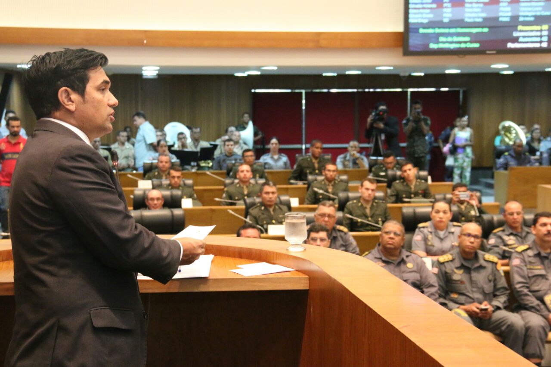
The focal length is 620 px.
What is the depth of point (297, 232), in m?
2.00
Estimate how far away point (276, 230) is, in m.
5.44
